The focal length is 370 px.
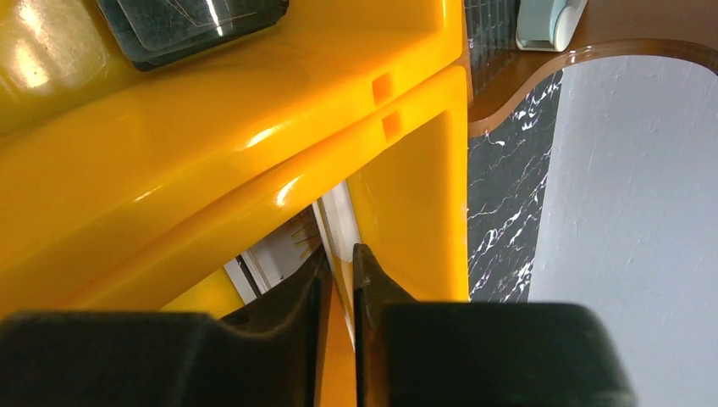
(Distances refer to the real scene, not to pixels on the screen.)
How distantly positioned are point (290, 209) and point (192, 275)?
2.2 centimetres

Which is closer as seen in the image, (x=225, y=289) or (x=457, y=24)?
(x=457, y=24)

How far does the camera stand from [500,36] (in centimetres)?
23.6

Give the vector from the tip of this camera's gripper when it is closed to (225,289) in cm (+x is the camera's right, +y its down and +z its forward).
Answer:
(-5.2, 1.9, 1.4)

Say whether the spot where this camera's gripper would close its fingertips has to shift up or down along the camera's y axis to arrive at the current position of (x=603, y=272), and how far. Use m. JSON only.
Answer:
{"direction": "down", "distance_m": 0.068}

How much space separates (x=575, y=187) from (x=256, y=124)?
0.474 metres

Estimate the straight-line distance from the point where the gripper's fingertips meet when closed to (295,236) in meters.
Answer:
0.036

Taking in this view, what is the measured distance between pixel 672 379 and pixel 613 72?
41.4 centimetres

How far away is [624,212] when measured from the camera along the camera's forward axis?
0.420 metres

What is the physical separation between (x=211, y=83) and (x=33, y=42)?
0.049 m

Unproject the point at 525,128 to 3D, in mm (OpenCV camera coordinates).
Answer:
(156, -74, 344)

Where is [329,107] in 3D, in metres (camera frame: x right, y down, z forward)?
(-0.006, -0.021, 0.076)

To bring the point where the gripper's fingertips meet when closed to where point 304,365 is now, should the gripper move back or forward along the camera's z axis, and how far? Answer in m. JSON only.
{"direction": "back", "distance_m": 0.074}

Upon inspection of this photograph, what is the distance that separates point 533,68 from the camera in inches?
9.06

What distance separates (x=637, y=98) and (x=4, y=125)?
0.460 m

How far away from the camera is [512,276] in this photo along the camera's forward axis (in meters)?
0.470

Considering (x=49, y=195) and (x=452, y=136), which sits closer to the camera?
(x=49, y=195)

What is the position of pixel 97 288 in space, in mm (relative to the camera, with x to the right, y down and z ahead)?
(-40, 13, 56)

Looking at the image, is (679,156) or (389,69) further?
(679,156)

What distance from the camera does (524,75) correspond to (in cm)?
22.7

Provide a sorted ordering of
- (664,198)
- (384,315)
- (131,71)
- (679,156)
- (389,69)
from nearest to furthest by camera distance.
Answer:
(384,315) → (389,69) → (131,71) → (679,156) → (664,198)

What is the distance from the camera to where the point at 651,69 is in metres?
0.340

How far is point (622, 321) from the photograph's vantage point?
0.493 m

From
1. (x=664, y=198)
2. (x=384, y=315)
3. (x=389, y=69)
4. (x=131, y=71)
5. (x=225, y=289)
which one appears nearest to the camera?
(x=384, y=315)

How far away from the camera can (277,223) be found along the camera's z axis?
75mm

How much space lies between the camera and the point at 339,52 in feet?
0.310

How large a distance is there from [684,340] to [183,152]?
597 mm
